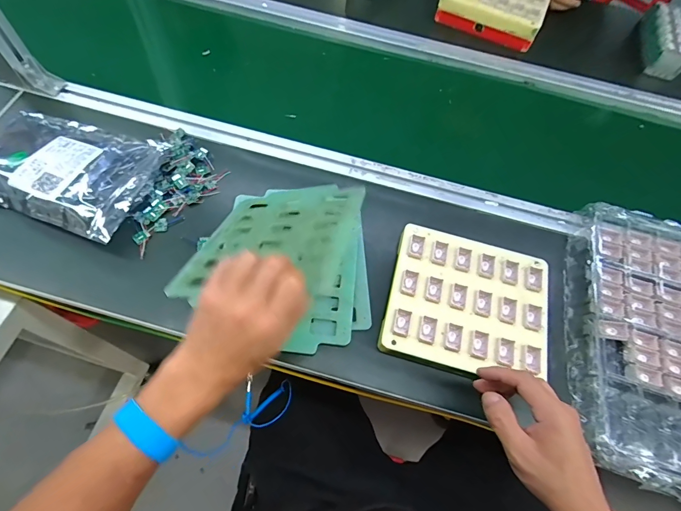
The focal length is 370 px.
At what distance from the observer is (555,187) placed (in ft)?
3.684

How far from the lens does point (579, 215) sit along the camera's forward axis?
565mm

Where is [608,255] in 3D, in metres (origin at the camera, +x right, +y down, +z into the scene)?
(0.373, 0.000, 0.526)

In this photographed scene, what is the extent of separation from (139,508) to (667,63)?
1.517 metres

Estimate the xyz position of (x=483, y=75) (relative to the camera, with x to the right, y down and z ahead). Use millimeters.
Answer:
(286, -360, 760)

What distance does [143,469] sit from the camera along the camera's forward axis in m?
0.270

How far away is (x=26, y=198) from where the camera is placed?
1.505ft

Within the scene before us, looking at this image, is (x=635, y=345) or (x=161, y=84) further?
(x=161, y=84)

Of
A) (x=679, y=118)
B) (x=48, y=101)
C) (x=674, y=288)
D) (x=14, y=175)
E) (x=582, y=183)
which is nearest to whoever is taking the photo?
(x=14, y=175)

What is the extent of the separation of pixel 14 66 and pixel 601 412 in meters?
0.929

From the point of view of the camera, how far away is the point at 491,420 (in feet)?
1.150

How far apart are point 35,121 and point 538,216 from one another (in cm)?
78.3

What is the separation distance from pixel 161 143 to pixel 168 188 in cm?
7.7

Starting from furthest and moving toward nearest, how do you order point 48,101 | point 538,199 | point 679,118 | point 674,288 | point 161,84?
point 538,199 > point 161,84 > point 679,118 > point 48,101 > point 674,288

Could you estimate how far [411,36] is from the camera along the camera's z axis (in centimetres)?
73.5

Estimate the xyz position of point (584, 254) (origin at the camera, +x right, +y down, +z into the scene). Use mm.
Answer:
(340, -1, 526)

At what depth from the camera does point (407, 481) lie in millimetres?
486

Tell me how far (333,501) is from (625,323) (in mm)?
433

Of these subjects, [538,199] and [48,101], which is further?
[538,199]

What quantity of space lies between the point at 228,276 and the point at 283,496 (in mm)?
328

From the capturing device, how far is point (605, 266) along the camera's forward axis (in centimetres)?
51.9

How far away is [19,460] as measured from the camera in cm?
98.4
